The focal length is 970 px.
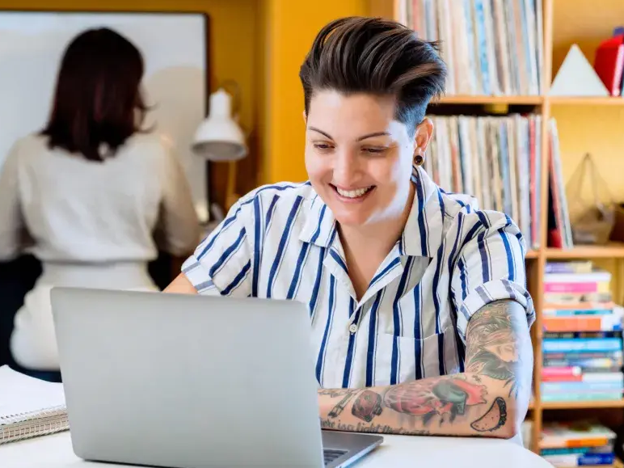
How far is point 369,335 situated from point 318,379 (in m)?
0.12

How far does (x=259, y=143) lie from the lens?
361 centimetres

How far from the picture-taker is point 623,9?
122 inches

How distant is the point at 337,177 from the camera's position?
157 centimetres

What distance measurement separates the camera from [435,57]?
1.62 meters

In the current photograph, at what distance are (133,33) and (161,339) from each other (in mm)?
2609

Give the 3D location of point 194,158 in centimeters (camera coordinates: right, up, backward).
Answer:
(-44, 28, -362)

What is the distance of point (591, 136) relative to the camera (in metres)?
3.15

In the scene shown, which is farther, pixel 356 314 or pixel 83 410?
pixel 356 314

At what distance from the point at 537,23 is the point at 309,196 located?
118cm

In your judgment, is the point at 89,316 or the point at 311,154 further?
the point at 311,154

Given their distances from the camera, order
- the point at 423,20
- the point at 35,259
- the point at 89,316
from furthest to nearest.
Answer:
the point at 35,259, the point at 423,20, the point at 89,316

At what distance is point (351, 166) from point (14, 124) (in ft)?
7.62

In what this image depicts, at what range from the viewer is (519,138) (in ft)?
8.85

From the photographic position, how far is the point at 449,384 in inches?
54.2

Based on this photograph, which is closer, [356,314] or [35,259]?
[356,314]

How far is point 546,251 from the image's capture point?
276 centimetres

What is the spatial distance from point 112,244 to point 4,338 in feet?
2.58

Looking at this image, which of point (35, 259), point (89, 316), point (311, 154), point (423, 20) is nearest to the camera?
point (89, 316)

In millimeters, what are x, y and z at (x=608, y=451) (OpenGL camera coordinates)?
(892, -655, -2933)

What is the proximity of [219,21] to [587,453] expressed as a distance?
1.99 m

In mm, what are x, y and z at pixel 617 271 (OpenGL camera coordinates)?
(1004, -125, -3212)

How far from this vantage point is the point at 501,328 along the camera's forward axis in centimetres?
149
